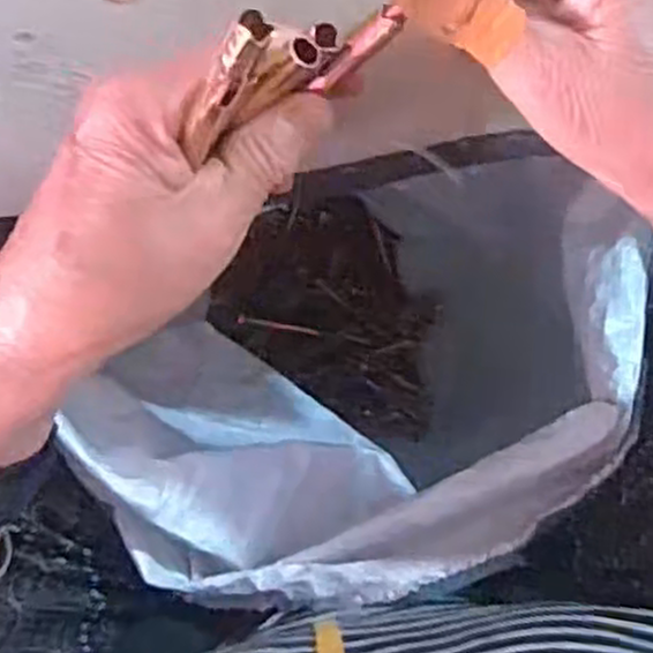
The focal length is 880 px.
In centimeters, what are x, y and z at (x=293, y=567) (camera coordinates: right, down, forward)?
(-1.3, 10.4, 40.1)

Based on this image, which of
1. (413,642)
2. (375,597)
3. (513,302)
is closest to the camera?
(413,642)

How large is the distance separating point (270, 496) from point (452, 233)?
37.9cm

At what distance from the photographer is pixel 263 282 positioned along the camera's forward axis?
78.0 centimetres

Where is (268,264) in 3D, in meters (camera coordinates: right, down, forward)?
(-0.050, -0.055, 0.776)

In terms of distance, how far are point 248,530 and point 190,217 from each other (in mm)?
204

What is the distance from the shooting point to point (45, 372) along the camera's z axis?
26.6 centimetres

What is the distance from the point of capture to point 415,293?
771 mm

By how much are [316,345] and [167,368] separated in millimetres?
226

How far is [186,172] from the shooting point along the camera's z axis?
0.259 metres

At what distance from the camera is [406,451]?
79.9cm

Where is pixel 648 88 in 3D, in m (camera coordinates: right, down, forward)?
(0.090, -0.067, 0.237)

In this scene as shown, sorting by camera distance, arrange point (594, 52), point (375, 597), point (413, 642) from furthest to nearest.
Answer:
point (375, 597)
point (413, 642)
point (594, 52)

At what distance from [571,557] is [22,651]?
0.243 metres

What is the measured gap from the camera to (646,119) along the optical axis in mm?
240

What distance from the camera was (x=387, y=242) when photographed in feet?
2.506

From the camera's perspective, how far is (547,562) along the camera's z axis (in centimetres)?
42.9

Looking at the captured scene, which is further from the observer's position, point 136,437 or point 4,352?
point 136,437

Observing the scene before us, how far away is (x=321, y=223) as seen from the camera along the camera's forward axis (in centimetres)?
76.5

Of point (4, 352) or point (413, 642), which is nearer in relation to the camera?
point (4, 352)

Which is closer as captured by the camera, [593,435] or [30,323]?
[30,323]

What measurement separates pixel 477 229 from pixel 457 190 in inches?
1.44

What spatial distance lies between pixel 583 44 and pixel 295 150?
0.093 m
